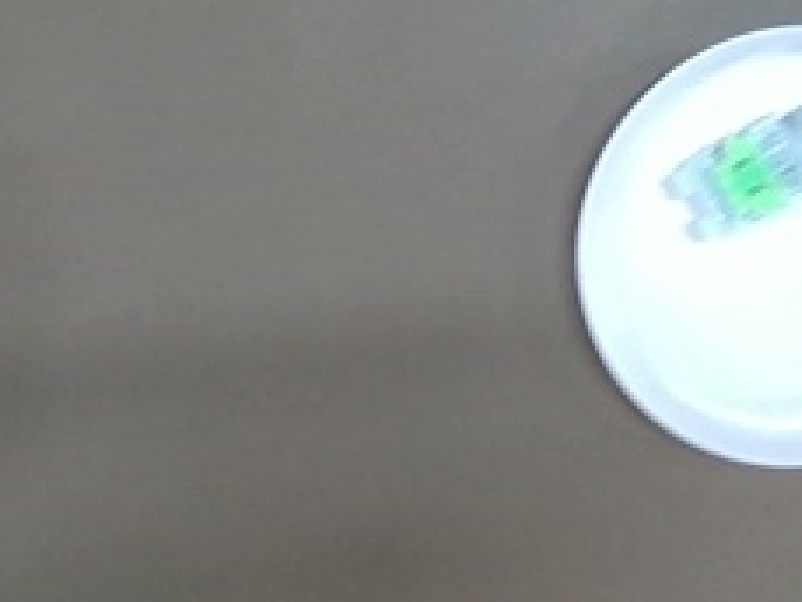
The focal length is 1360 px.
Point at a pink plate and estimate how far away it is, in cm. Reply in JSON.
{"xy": [800, 337], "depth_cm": 59.2}
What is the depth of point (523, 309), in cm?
59.6
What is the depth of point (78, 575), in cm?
63.0
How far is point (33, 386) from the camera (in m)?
0.61
